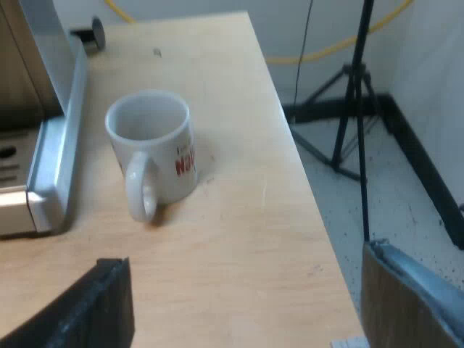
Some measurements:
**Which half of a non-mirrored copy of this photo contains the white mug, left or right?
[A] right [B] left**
B

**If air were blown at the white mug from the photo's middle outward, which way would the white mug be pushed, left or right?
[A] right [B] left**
B

